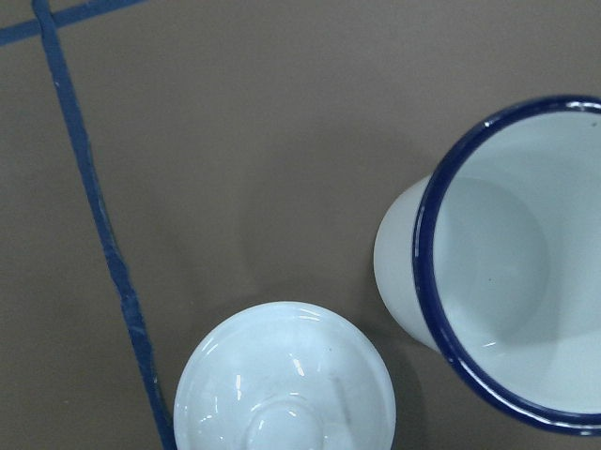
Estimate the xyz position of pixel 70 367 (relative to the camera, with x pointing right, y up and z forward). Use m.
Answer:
(-0.120, -0.074, 0.228)

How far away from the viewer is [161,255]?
234mm

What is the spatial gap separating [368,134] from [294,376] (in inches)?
5.32

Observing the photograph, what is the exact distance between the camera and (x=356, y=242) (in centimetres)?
23.8

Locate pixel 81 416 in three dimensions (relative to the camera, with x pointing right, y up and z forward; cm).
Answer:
(-11.4, -9.9, 22.6)

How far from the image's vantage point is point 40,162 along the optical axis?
0.774 feet

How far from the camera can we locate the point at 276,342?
21.7 centimetres

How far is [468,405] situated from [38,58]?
0.30 metres

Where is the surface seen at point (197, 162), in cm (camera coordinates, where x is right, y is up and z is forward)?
(-5.6, 3.5, 23.8)

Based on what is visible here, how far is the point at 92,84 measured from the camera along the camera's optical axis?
0.24 meters

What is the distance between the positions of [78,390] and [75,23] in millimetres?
200

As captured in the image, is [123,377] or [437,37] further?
[437,37]

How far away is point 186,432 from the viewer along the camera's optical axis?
212 millimetres

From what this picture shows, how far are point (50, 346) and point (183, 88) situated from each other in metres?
0.15

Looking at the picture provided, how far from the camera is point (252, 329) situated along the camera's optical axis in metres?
0.22

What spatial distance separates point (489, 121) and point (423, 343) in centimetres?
13.4

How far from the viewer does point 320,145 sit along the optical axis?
24.2 centimetres

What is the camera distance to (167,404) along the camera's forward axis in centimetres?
22.7

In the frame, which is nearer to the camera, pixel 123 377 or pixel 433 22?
pixel 123 377

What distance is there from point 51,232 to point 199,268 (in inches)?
3.22
